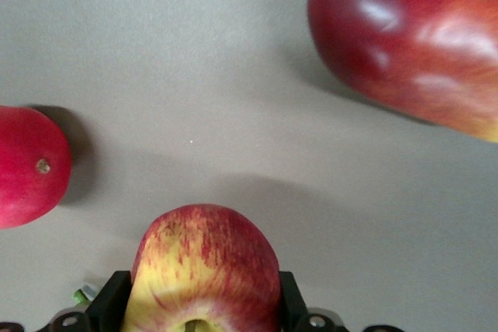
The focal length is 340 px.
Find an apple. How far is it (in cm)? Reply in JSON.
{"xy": [204, 302], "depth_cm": 12.2}
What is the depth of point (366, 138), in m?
0.20
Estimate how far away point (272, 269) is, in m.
0.14
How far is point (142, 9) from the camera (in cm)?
19.4
